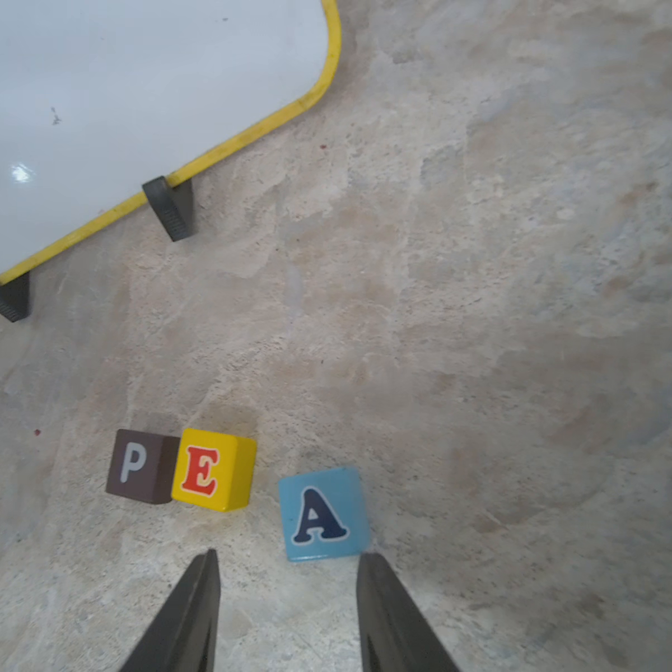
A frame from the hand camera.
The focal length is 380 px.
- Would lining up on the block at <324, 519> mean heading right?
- Yes
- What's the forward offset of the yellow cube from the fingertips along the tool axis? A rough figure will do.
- Approx. 0.07 metres
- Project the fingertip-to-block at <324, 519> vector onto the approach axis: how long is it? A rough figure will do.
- Approx. 0.04 metres
